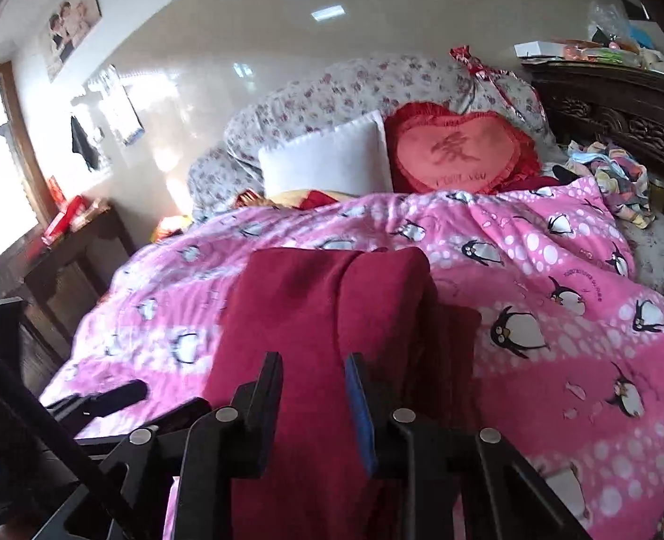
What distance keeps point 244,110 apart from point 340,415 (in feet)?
3.497

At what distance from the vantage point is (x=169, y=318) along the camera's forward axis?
351 millimetres

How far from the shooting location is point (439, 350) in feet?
0.583

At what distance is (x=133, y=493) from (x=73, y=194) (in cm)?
256.5

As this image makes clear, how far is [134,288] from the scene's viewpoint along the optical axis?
43.3 cm

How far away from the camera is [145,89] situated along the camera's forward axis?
108.8 centimetres

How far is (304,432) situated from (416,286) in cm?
12.2

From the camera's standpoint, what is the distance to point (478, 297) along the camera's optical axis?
0.245 metres

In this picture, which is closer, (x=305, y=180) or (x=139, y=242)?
(x=305, y=180)

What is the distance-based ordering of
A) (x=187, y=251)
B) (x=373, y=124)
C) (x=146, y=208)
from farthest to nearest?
(x=146, y=208)
(x=373, y=124)
(x=187, y=251)

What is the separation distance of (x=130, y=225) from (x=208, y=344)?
182.5 cm

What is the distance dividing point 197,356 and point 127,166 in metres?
1.698

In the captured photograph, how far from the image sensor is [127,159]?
4.399 feet

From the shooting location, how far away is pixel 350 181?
2.410ft

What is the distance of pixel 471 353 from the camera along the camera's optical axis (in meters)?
0.212

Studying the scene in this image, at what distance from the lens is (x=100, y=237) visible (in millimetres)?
1470

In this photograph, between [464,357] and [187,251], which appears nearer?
[464,357]

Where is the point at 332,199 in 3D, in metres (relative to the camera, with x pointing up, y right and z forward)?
(0.175, 0.002, 0.701)

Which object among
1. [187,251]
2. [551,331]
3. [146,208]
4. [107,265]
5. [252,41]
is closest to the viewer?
[551,331]

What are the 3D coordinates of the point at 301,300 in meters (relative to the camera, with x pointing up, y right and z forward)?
(-0.023, -0.023, 0.216)

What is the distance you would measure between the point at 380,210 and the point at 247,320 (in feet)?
1.047

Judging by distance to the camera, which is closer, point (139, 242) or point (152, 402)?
point (152, 402)

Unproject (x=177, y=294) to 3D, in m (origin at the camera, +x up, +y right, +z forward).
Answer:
(-0.033, -0.222, 0.375)
